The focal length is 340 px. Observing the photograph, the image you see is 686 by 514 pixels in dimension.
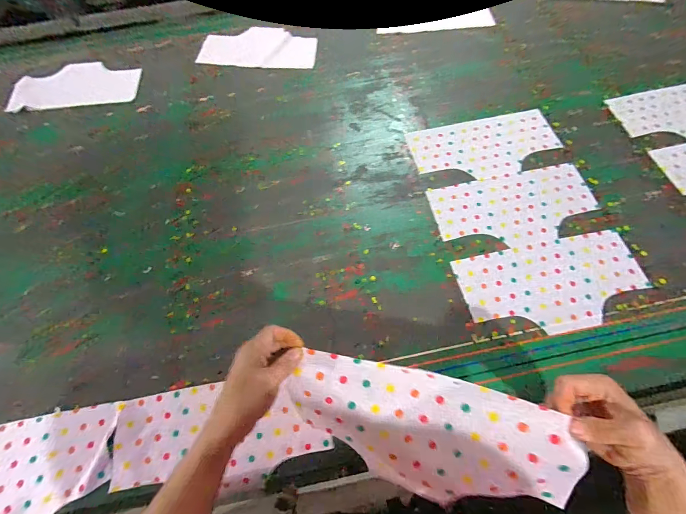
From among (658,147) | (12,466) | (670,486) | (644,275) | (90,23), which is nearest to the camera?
(670,486)

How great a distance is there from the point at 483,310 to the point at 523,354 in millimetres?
91

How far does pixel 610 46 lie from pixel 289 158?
0.86 m

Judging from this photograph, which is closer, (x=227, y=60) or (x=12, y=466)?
(x=12, y=466)

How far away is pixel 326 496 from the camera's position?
47.4 centimetres

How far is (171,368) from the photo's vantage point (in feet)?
1.85

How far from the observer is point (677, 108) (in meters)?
0.77

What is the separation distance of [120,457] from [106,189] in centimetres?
52.7

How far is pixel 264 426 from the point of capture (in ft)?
1.69

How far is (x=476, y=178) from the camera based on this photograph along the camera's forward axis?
27.82 inches

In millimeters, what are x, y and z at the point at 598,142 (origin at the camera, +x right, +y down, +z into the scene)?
(571, -255, 749)

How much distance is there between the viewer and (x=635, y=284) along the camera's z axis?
59.2 cm

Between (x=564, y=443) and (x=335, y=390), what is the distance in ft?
0.79

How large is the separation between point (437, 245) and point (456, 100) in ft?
1.34

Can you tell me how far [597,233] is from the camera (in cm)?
64.2

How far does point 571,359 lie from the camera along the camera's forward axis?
0.54 metres

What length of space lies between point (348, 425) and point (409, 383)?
0.312ft

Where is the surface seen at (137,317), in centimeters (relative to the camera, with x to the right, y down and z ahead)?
(-36.5, 10.8, 59.6)

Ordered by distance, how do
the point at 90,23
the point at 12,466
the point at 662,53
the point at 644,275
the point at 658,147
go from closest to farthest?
the point at 12,466
the point at 644,275
the point at 658,147
the point at 662,53
the point at 90,23

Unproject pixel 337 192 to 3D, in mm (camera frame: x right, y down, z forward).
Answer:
(-11, -137, 714)

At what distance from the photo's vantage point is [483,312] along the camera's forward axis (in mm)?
586

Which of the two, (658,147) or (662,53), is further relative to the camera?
(662,53)

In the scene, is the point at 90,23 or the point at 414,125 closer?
the point at 414,125
